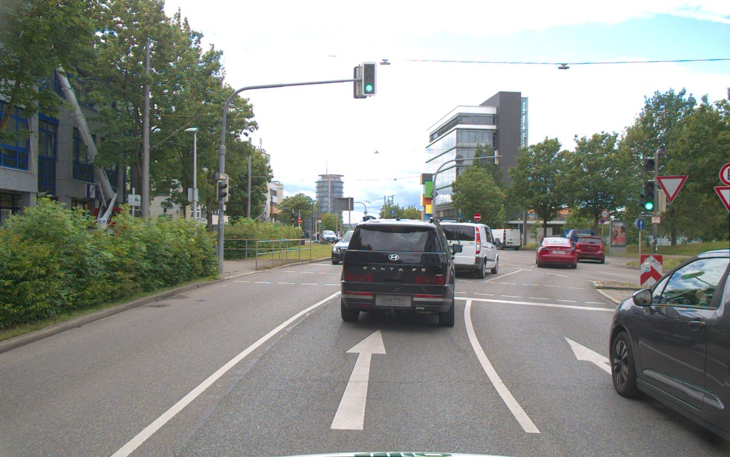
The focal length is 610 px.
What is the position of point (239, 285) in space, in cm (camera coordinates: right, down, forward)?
(-360, 159, 1685)

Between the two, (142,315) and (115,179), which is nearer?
(142,315)

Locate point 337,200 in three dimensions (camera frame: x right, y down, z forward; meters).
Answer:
(-2.48, -1.66, 44.83)

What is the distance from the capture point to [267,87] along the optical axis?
19.9m

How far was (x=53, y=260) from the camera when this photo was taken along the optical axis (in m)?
9.73

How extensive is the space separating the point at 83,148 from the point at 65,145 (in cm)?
427

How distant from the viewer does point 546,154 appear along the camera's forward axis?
56.9m

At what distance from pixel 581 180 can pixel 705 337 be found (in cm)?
4702

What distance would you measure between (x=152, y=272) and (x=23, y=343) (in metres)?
5.80

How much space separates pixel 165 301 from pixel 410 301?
6622 mm

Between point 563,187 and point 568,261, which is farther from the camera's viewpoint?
point 563,187

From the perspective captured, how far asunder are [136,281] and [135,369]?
6.78m

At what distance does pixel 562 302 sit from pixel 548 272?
37.3ft

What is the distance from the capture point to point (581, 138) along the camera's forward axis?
169ft

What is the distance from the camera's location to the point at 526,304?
14205mm

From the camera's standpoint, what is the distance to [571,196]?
51167 millimetres

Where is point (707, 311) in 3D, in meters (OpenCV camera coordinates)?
(2.56, 0.63, 4.67)

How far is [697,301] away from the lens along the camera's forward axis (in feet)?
16.4

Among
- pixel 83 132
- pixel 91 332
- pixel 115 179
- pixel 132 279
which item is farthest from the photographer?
pixel 115 179

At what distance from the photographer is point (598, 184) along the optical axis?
165 ft

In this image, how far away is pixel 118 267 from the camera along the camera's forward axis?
484 inches

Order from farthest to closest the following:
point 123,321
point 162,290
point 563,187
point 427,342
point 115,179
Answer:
1. point 563,187
2. point 115,179
3. point 162,290
4. point 123,321
5. point 427,342

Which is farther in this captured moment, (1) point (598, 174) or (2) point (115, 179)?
(1) point (598, 174)
